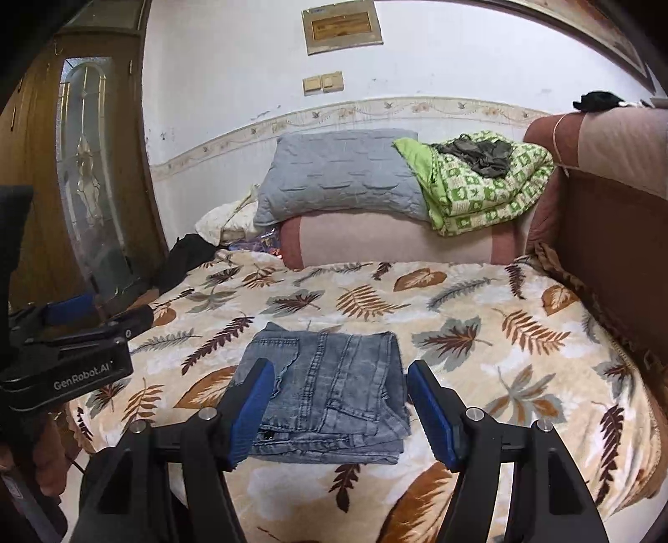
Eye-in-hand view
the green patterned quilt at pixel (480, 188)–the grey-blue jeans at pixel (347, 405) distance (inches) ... 24.5
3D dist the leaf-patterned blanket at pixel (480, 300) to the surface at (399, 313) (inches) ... 7.8
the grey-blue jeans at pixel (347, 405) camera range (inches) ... 11.7
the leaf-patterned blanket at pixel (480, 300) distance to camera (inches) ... 20.7
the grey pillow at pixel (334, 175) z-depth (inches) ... 29.7
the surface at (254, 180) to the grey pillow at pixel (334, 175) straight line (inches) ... 20.2
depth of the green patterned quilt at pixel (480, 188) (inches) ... 22.4
